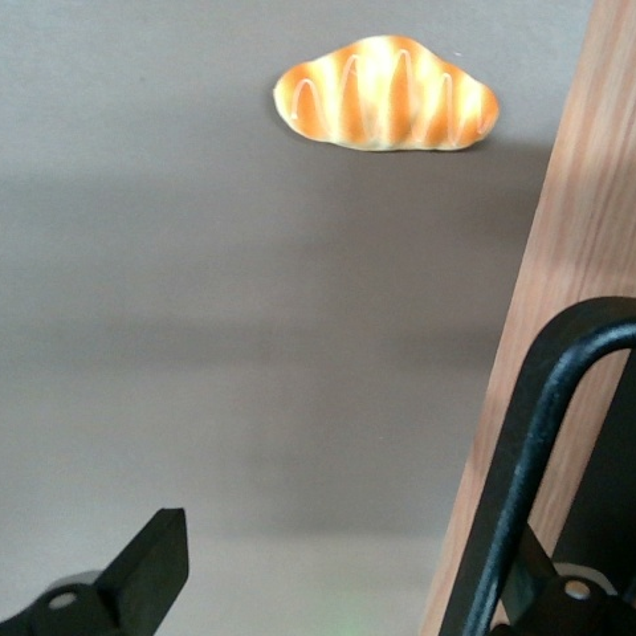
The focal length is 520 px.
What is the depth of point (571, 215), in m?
0.152
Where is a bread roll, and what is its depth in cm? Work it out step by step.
Pixel: (387, 93)
Endpoints: (273, 93), (493, 93)
Span in pixels = 493 - 273 = 220 px
Actual span: about 13.1 cm
Depth = focal length * actual span / span in pixels = 520 * 13.1 / 220 = 31.0 cm
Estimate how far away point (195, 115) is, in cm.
31.6
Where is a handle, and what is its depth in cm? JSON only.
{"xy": [541, 437], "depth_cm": 10.6}
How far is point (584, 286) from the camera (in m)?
0.146
